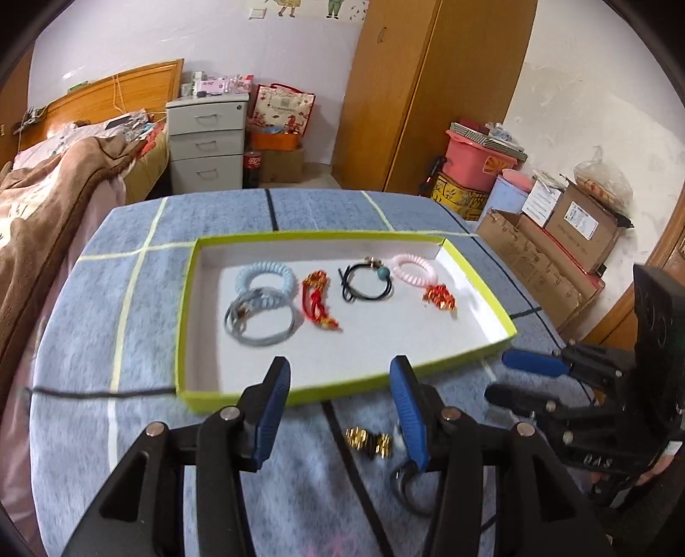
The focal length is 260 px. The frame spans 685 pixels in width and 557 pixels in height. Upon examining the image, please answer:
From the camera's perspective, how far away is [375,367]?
0.641 feet

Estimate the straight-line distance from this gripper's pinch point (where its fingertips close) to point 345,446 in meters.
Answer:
0.066

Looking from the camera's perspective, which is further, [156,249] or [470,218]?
[470,218]

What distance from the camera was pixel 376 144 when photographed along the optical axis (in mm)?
1082

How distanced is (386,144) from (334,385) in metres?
1.129

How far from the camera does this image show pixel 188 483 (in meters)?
0.108

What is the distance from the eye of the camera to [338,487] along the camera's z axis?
0.129 m

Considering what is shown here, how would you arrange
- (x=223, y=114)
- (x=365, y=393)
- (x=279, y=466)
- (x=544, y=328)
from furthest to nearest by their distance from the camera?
(x=223, y=114) > (x=544, y=328) > (x=365, y=393) > (x=279, y=466)

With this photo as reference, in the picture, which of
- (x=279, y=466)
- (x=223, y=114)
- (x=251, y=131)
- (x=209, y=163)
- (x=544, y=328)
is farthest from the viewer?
(x=251, y=131)

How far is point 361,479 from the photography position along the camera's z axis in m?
0.134

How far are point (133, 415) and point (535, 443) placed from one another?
0.213 m

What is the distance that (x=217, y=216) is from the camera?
0.294 m

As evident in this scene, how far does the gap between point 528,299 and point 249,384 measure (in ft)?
1.211

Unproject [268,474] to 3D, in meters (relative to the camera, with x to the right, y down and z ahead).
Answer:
(-0.042, 0.107, 0.127)

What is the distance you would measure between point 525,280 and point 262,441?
77.2cm

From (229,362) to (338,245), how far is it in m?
0.157

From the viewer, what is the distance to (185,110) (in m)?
0.813

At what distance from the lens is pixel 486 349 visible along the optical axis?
0.655 ft

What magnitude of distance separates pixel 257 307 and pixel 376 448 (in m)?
0.141

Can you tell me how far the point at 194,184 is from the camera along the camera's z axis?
3.671 feet

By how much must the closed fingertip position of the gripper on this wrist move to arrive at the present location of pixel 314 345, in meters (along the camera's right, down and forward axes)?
(-0.019, 0.004, 0.068)

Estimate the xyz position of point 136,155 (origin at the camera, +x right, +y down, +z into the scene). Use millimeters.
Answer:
(-818, -563, 713)

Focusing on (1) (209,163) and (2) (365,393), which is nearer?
(2) (365,393)

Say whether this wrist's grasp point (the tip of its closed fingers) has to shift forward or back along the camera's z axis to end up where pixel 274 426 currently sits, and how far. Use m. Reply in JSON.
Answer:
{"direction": "back", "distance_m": 0.047}

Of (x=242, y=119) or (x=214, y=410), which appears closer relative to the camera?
(x=214, y=410)

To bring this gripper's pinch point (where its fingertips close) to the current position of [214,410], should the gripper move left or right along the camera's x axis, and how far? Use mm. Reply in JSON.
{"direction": "left", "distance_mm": 75}

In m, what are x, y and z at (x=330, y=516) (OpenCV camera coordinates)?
(-0.005, 0.130, 0.114)
